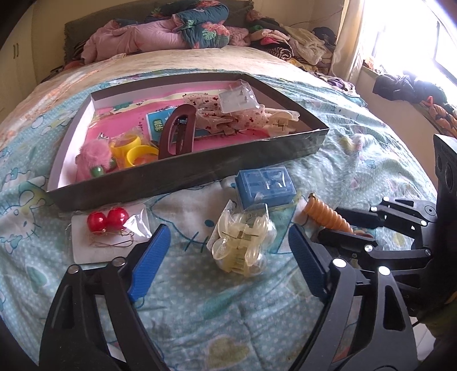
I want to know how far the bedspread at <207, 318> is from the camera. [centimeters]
8.4
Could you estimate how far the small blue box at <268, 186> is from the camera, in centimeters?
13.0
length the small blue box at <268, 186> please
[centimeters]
4.5
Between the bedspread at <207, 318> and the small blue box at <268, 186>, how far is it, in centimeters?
10.3
